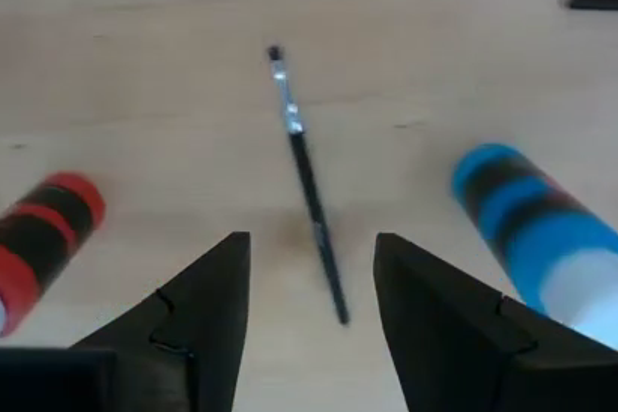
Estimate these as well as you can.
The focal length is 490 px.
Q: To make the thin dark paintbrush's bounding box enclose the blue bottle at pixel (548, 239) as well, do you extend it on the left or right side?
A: right
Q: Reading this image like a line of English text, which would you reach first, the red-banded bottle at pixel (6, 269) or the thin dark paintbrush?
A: the red-banded bottle
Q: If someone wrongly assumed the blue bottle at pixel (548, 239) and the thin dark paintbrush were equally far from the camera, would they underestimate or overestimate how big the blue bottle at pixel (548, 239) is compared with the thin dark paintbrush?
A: overestimate
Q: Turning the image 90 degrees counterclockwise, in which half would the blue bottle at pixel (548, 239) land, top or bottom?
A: top
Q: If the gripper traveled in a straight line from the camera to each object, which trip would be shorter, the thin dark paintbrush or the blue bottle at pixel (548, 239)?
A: the blue bottle
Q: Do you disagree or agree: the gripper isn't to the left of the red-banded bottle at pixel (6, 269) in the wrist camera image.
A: agree
